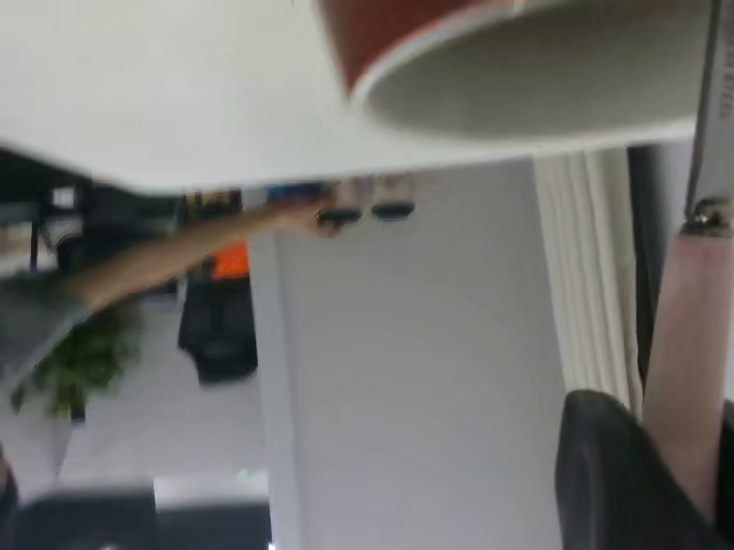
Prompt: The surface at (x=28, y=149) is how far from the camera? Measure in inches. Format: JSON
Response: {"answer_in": 16.6}

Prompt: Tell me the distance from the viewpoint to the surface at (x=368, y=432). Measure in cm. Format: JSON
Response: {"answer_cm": 134.9}

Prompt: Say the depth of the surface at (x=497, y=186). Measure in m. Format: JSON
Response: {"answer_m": 1.363}

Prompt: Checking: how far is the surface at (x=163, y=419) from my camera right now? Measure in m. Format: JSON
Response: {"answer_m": 4.790}

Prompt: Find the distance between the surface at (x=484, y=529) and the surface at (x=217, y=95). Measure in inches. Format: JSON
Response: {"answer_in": 44.8}

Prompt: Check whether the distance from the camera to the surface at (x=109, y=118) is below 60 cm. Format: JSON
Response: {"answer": true}

